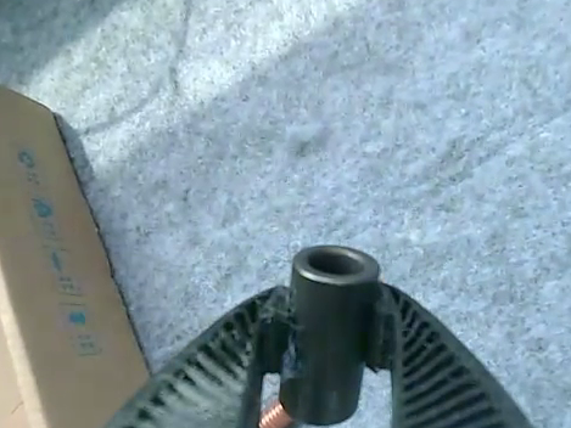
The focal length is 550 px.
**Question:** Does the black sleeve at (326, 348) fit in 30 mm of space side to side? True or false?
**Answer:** True

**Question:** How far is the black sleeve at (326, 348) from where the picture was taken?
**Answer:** 107 mm

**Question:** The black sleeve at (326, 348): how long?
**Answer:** 37 mm

